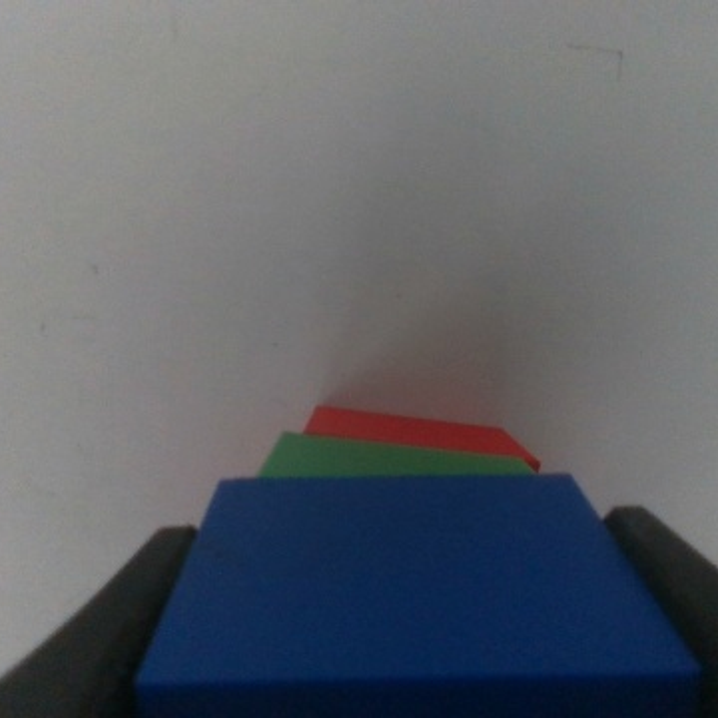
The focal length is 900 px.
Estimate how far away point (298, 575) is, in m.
0.107
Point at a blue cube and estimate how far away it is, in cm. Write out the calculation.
Position in the image: (407, 597)
Edge pixels: (172, 596), (651, 596)
Apparent size = 651 − 172 = 479 px
Actual size ≈ 5.3 cm
Depth = focal length × actual size ÷ apparent size = 900 × 5.3 ÷ 479 = 10.0 cm
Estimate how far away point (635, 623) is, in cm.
10.3
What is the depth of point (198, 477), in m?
0.234
